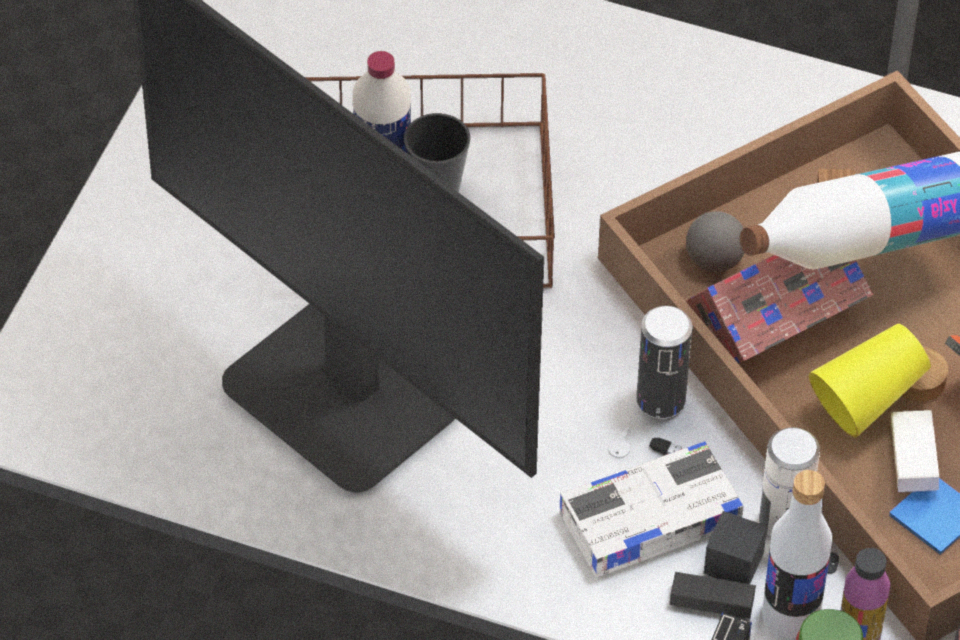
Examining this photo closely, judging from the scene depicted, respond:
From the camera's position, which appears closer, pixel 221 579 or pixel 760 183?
pixel 760 183

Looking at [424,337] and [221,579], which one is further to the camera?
[221,579]

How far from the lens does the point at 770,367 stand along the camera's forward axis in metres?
3.832

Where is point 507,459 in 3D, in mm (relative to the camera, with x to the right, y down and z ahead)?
(28, 141, 3598)

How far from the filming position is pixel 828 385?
371.9 cm

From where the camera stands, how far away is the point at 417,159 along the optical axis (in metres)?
3.911

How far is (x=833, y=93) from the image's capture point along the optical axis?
160.62 inches

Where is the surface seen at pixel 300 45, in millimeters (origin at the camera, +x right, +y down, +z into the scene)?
(-208, -317, 4119)

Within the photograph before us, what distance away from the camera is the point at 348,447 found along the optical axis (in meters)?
3.753

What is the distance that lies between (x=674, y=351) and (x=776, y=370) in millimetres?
178

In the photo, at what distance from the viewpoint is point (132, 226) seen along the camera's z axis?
3950 mm

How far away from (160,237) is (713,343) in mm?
637

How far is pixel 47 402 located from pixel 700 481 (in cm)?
70.2

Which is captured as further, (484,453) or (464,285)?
(484,453)

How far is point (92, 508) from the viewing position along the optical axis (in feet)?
12.284

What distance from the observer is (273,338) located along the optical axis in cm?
384.2

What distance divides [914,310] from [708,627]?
47.6 cm

